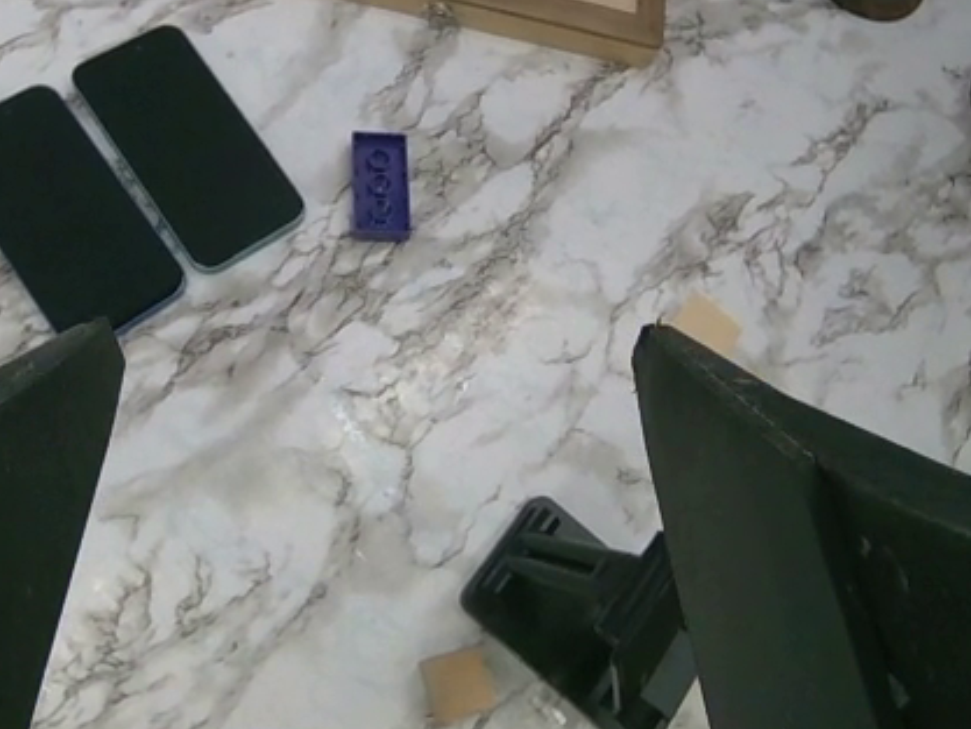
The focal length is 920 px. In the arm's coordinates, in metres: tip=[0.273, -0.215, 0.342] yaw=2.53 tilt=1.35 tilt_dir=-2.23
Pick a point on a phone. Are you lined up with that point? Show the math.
Phone: pixel (84, 248)
Spot straight below the gripper: (274, 575)
Offset right in the picture: about -0.108 m
Offset up in the picture: about 0.158 m
Picture right, in the arm's axes = (cos(yaw), sin(yaw)) = (cos(2.53), sin(2.53)) = (-0.819, 0.574)
Picture up, in the arm's axes = (-sin(yaw), cos(yaw)) = (-0.574, -0.819)
Move = offset right * picture right + offset up * picture up = -0.108 * (-0.819, 0.574) + 0.158 * (-0.574, -0.819) = (-0.002, -0.191) m
Goal = tip + move = (0.273, -0.215) + (-0.002, -0.191) = (0.271, -0.406) m
Length of the move = sqrt((-0.002)^2 + (-0.191)^2) = 0.191 m
Lined up (within 0.02 m)? 0.191 >= 0.02, so no
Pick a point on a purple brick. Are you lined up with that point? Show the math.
Purple brick: pixel (378, 154)
Spot straight below the gripper: (274, 575)
Offset right in the picture: about 0.044 m
Offset up in the picture: about 0.228 m
Picture right, in the arm's axes = (cos(yaw), sin(yaw)) = (cos(2.53), sin(2.53)) = (-0.819, 0.574)
Picture up, in the arm's axes = (-sin(yaw), cos(yaw)) = (-0.574, -0.819)
Move = offset right * picture right + offset up * picture up = 0.044 * (-0.819, 0.574) + 0.228 * (-0.574, -0.819) = (-0.167, -0.161) m
Goal = tip + move = (0.273, -0.215) + (-0.167, -0.161) = (0.106, -0.376) m
Length of the move = sqrt((-0.167)^2 + (-0.161)^2) = 0.232 m
Lined up (within 0.02 m)? 0.232 >= 0.02, so no
